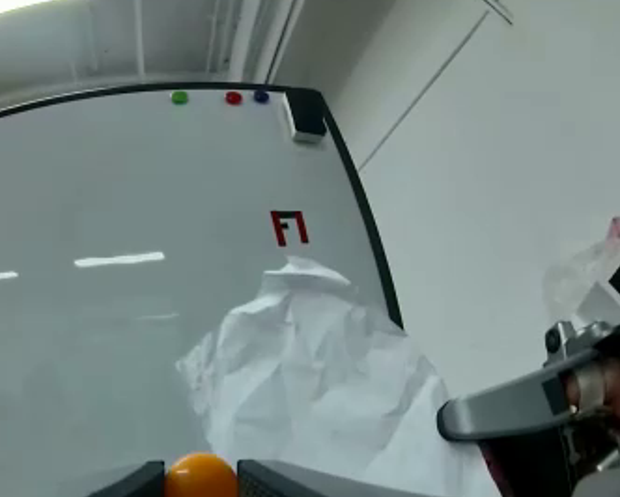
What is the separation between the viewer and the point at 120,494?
44mm

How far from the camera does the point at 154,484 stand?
6.0 centimetres

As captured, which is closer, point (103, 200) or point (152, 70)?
point (103, 200)

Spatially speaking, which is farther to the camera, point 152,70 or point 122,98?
point 152,70

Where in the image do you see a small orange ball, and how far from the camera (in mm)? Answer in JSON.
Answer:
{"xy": [198, 492], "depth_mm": 70}

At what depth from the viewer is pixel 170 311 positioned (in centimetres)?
30.2

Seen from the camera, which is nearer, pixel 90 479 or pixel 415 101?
pixel 90 479

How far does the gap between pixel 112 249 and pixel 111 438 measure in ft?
0.799

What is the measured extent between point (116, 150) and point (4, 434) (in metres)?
0.447

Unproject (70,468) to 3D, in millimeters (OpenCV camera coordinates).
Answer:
(-254, 241, 171)

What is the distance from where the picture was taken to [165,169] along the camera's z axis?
39.5 cm

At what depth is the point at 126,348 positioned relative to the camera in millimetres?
262

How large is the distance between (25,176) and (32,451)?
41.4cm

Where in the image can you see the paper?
(314,383)

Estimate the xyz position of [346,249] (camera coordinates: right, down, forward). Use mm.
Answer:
(55, 1, 452)

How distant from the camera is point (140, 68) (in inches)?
59.17

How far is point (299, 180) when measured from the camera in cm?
47.8

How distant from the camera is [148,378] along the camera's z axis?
10.11 inches

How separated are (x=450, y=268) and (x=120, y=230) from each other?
1.169 meters
